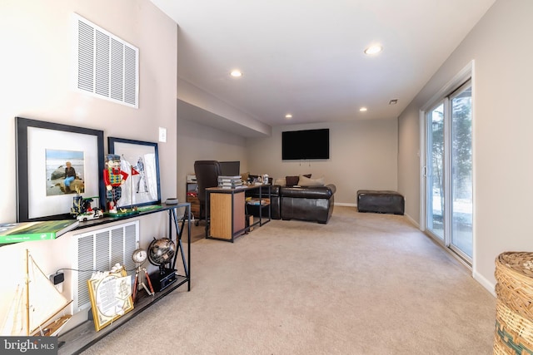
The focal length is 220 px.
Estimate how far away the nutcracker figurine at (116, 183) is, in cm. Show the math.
Edges: (120, 155), (108, 210)
Real size ~ 35.0 cm
Size in pixels = sqrt((120 - 108)**2 + (210 - 155)**2) = 56 px
Depth = focal length * real size / size in pixels = 220 * 35.0 / 56 = 137.5 cm
